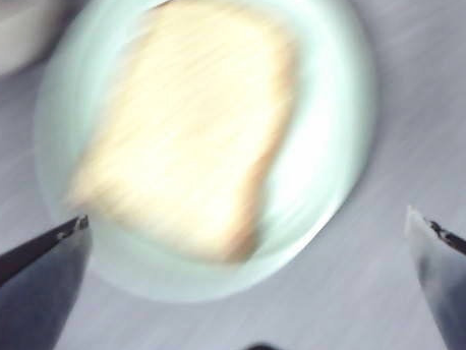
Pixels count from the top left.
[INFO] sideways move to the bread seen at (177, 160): 4.4 centimeters left
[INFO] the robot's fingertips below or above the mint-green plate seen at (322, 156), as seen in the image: Below
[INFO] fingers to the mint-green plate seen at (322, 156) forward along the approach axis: 11.7 centimeters
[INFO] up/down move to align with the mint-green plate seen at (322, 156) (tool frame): 2.8 centimeters down
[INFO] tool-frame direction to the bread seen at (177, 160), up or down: Down
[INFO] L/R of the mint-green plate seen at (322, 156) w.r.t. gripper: Right
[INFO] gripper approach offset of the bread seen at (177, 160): 12.5 centimeters
